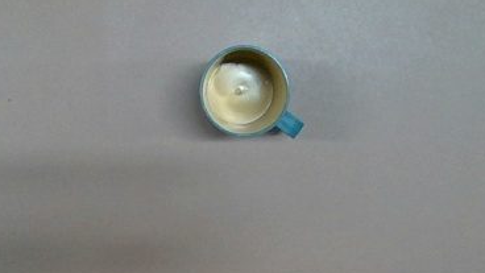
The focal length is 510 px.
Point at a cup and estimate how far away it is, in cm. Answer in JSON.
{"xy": [245, 92], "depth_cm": 55.3}
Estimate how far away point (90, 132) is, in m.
0.572
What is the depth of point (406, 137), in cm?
55.8
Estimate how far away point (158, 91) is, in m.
0.558
